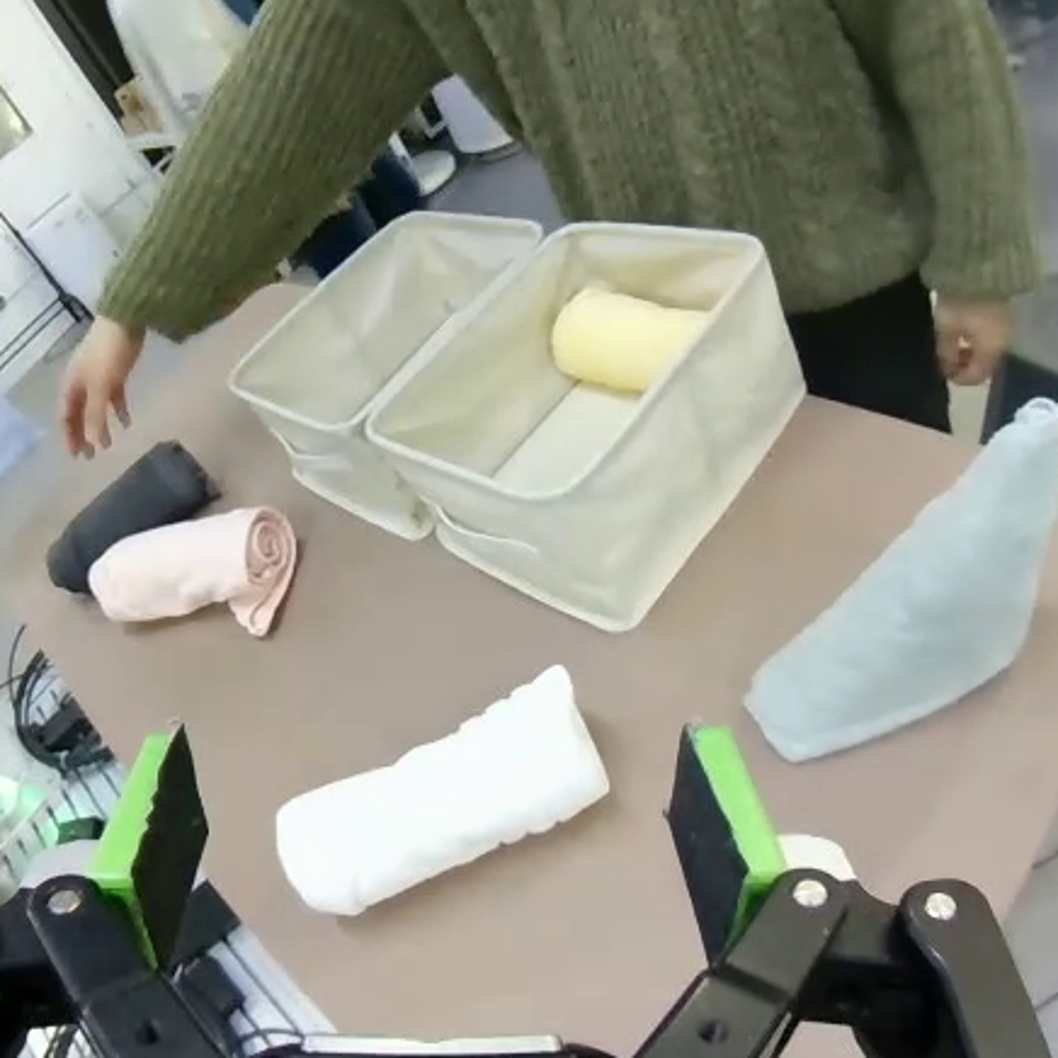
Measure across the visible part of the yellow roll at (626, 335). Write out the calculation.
Real span ≈ 7.9 cm
Edges: (614, 390), (635, 300)
Span in pixels = √((635 - 614)² + (390 - 300)²) = 92 px
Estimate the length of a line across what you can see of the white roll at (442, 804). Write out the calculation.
Real span ≈ 7.6 cm
Edges: (415, 751), (470, 859)
Span in pixels = √((470 - 415)² + (859 - 751)²) = 121 px
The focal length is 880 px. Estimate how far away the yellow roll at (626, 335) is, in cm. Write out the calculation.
Depth = focal length · real span / span in pixels = 880 · 7.9 / 92 = 75.6 cm
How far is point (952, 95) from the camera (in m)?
0.47
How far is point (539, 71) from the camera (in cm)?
65.0
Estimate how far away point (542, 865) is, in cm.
52.6
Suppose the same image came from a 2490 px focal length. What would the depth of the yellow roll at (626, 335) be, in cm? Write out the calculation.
Depth = focal length · real span / span in pixels = 2490 · 7.9 / 92 = 213.8 cm
